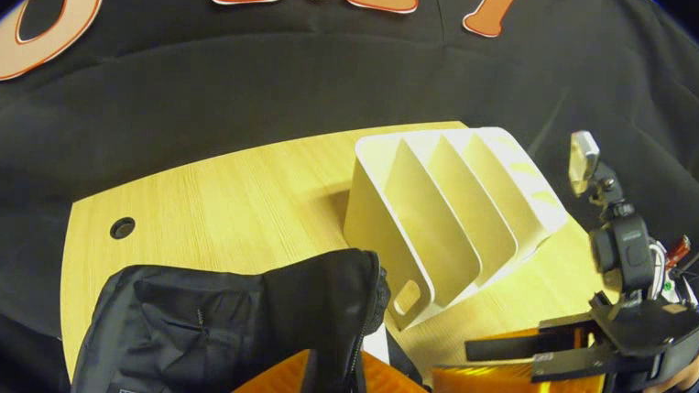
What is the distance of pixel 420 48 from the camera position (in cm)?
59.0

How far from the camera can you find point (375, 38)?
0.53m

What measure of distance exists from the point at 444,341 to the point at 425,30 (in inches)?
27.97

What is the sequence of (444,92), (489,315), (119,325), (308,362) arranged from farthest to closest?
1. (444,92)
2. (489,315)
3. (119,325)
4. (308,362)

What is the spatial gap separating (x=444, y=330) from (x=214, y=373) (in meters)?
0.35

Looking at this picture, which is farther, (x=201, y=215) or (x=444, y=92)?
(x=444, y=92)

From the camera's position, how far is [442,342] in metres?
0.39

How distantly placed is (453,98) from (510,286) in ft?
1.83

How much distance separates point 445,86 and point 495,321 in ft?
2.10

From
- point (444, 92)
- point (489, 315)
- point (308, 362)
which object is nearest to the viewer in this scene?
point (308, 362)

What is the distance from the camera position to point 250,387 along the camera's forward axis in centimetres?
8.5

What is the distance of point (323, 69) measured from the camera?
0.55 metres

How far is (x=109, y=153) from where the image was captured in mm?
454

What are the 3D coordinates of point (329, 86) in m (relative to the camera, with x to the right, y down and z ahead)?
(-0.040, -0.271, 0.590)

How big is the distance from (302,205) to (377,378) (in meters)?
0.46

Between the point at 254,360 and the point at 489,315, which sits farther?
the point at 489,315

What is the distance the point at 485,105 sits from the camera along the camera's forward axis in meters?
0.72

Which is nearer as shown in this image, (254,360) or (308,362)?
(308,362)

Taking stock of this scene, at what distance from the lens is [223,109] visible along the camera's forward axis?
0.53 m

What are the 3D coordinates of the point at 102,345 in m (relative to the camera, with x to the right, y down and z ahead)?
(-0.309, 0.191, 0.218)

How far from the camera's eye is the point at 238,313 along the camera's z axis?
29.9 centimetres

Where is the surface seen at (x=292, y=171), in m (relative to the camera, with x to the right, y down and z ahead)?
(-0.118, -0.061, 0.608)

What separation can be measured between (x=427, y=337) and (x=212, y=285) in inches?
13.11
